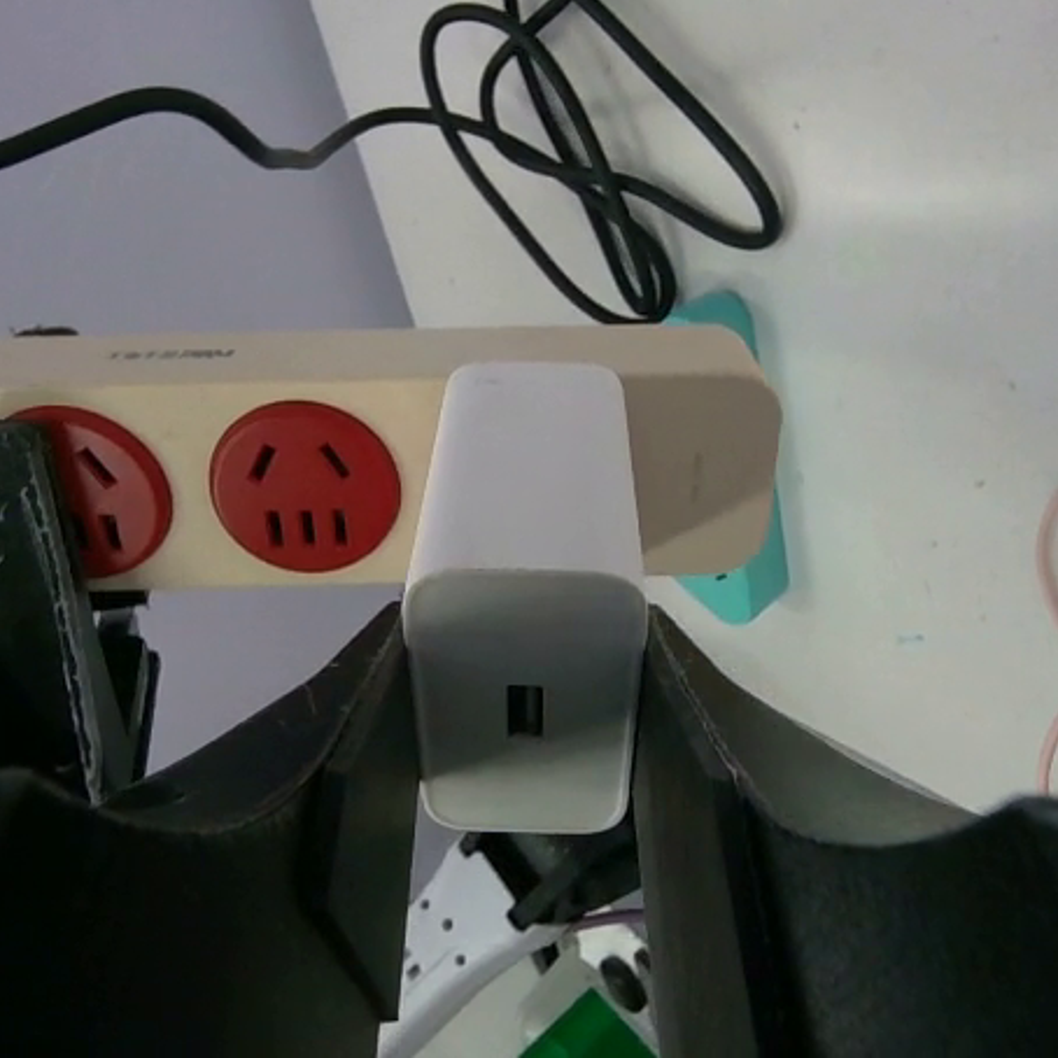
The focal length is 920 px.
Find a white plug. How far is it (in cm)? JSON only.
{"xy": [523, 546], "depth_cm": 11.7}
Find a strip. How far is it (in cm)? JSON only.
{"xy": [238, 360], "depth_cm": 17.2}
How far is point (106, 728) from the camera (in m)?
0.19
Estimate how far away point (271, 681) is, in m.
0.71
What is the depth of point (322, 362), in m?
0.17
